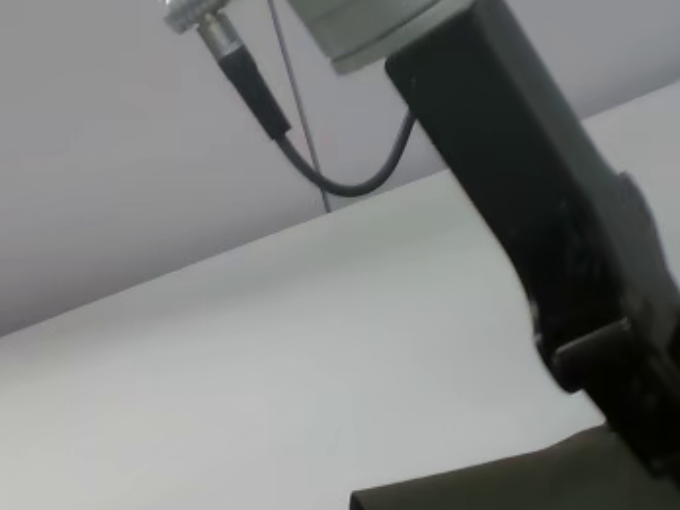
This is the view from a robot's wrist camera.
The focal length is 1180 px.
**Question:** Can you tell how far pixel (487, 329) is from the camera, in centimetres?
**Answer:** 60.8 centimetres

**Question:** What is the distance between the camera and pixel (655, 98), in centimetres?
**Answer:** 88.7 centimetres

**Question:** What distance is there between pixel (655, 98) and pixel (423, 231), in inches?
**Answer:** 9.6 inches

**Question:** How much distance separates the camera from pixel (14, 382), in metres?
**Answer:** 0.719 metres

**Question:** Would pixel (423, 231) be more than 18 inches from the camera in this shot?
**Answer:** yes

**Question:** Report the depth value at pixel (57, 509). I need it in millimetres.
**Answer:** 562 millimetres

